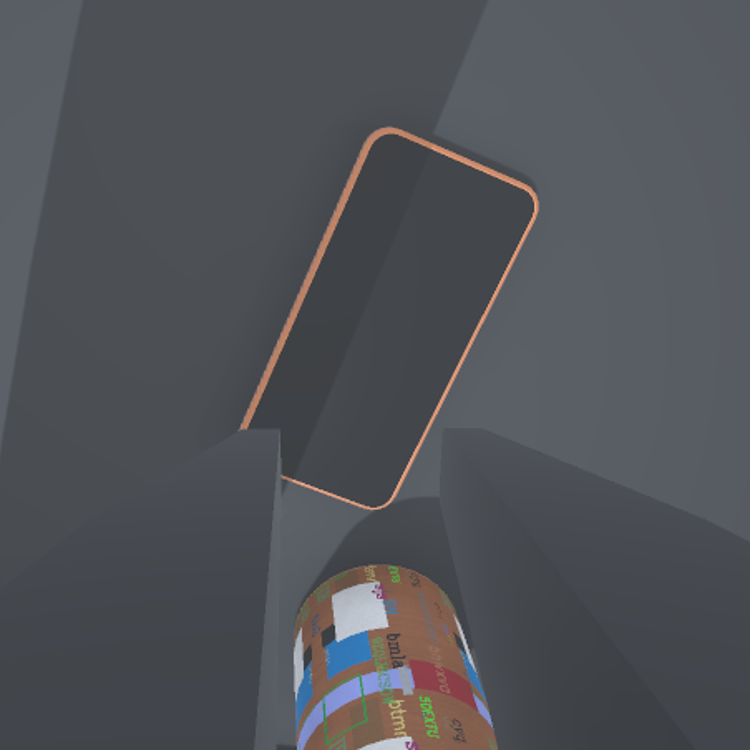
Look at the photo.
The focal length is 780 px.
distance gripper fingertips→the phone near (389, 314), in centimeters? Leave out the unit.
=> 18.4
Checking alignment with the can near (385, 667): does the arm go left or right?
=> right
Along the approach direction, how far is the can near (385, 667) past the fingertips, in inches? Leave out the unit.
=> 4.8
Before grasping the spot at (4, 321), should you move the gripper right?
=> No.
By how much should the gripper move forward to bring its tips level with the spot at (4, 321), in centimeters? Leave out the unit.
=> 18.4
